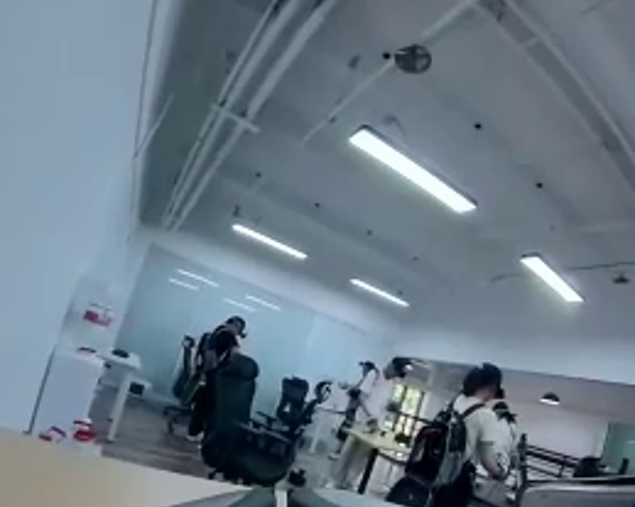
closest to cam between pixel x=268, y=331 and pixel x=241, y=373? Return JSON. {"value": "pixel x=241, y=373"}
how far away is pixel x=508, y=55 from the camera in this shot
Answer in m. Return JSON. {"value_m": 2.36}
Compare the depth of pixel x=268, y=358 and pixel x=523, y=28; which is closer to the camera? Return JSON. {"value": "pixel x=523, y=28"}
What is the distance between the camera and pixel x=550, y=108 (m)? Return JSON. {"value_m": 2.62}
